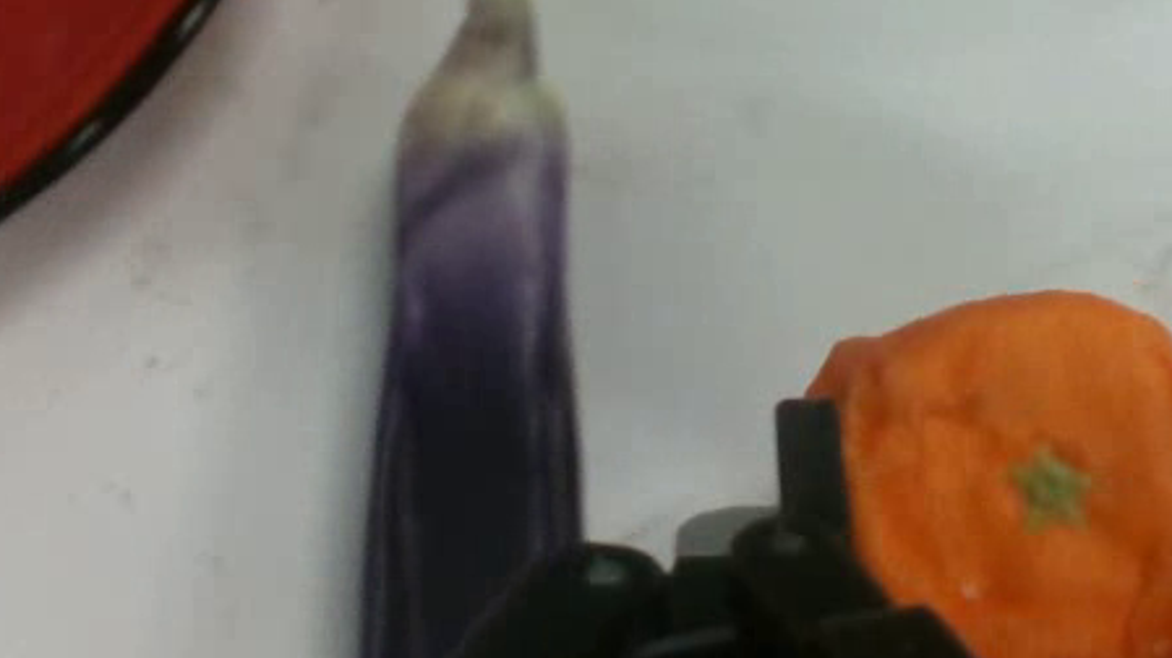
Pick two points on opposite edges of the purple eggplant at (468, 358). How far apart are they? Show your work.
Actual span ≈ 3.0 cm
Endpoints: (388, 353), (571, 366)
Apparent span = sqrt((571 - 388)^2 + (366 - 353)^2) = 183 px
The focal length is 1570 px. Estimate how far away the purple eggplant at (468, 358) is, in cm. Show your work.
Depth = focal length * actual span / apparent span = 1570 * 3.0 / 183 = 25.7 cm
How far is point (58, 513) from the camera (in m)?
0.29
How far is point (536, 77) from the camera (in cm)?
27.1
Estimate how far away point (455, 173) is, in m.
0.26
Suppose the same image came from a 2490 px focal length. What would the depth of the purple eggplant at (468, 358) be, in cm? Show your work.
Depth = focal length * actual span / apparent span = 2490 * 3.0 / 183 = 40.8 cm
